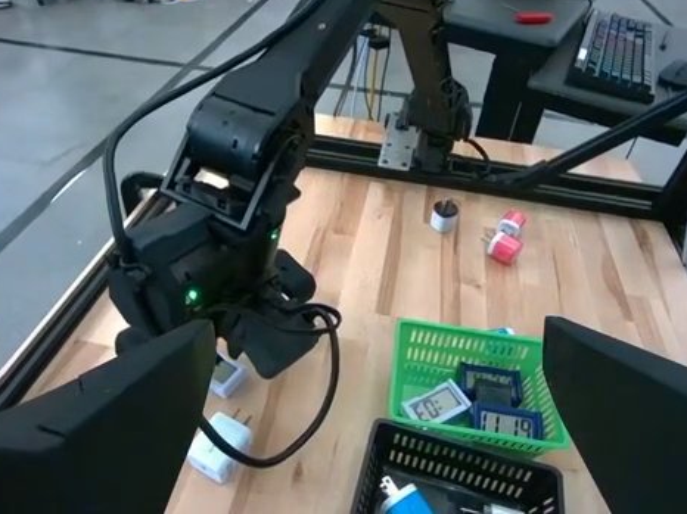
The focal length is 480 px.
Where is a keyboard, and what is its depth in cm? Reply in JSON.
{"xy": [614, 65], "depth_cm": 89.1}
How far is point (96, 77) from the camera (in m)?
2.799
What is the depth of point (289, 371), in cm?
49.3
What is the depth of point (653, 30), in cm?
107.9
